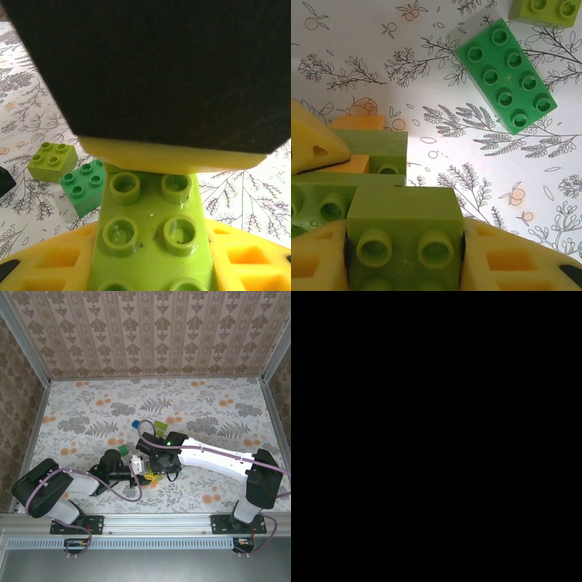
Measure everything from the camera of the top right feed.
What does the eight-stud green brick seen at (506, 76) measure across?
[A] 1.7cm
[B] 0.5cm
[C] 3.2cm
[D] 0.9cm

C

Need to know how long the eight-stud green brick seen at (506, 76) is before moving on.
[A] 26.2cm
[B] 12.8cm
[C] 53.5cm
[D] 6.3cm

D

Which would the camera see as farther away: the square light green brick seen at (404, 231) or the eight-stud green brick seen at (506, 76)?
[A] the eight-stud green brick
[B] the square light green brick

A

